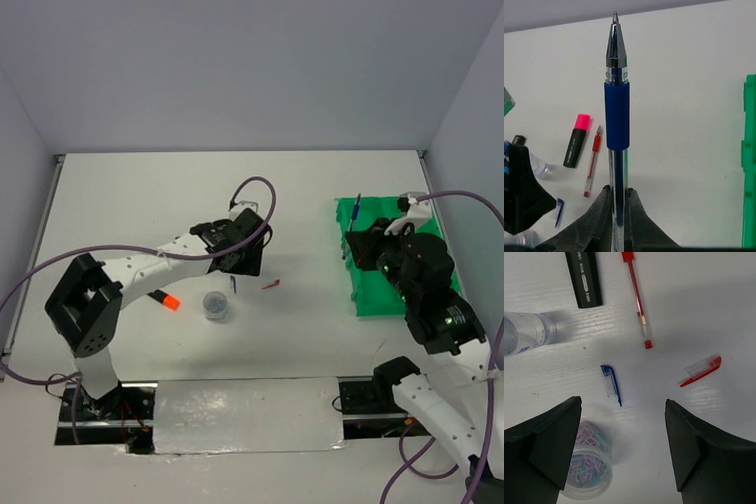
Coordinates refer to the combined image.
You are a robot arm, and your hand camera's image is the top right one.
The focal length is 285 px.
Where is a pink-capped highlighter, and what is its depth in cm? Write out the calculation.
Position in the image: (577, 140)
Edge pixels: (568, 167), (586, 114)
Apparent size = sqrt((586 - 568)^2 + (167 - 114)^2) = 56 px
Physical size: about 10.7 cm
Depth = focal length * physical size / apparent size = 285 * 10.7 / 56 = 54.5 cm
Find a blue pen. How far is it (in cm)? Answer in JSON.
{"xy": [617, 111], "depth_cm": 12.1}
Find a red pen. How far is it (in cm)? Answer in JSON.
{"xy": [592, 163], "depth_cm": 49.9}
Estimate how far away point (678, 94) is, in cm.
50.2
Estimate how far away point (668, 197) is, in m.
0.430
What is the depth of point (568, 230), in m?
0.091
